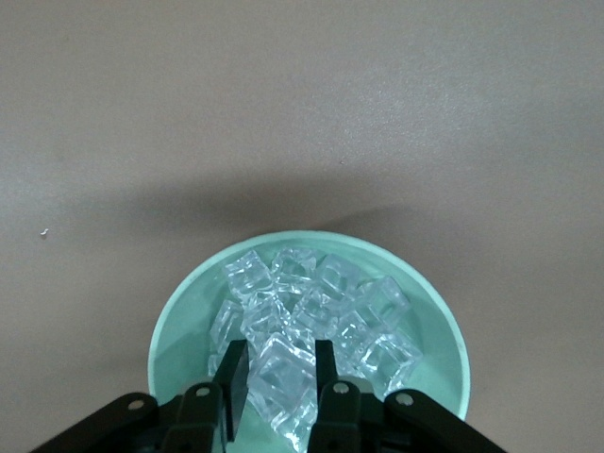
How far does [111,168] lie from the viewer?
0.639ft

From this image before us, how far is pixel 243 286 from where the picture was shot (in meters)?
0.173

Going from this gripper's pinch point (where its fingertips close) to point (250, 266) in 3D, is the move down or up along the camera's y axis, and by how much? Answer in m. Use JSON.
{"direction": "up", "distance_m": 0.042}

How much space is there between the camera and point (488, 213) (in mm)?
187

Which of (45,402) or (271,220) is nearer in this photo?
(271,220)

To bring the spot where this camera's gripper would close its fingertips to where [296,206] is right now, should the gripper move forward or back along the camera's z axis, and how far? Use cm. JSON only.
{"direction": "forward", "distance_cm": 2.8}

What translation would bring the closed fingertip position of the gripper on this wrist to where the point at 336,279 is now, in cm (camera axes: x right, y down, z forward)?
(2.6, -3.5, 1.1)

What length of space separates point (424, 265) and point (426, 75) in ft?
0.315

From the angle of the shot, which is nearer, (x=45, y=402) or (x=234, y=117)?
(x=234, y=117)

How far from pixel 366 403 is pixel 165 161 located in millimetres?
151

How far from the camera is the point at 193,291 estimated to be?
160 mm

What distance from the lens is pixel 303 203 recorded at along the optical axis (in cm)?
19.1

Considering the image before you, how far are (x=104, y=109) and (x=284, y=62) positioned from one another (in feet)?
0.319

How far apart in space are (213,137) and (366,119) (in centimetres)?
7.8

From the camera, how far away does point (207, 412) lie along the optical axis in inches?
4.15

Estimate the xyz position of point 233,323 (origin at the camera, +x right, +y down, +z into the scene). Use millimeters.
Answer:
(-35, 47, 180)

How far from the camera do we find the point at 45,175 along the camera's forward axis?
0.649 ft

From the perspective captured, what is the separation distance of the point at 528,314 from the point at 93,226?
0.243 metres

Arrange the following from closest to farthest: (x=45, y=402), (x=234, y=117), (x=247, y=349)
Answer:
(x=247, y=349) < (x=234, y=117) < (x=45, y=402)

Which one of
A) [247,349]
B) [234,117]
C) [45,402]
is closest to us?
[247,349]

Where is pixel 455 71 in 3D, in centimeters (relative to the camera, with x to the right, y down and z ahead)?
(7.3, -7.6, 17.6)

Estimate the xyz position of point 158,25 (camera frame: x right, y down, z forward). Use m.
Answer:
(-0.073, -0.101, 0.180)

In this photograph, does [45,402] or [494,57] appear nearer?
[494,57]

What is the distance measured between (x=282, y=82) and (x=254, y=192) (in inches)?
2.23

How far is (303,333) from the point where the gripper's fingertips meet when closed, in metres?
0.019

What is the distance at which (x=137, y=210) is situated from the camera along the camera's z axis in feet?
0.650

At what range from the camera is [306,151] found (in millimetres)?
187
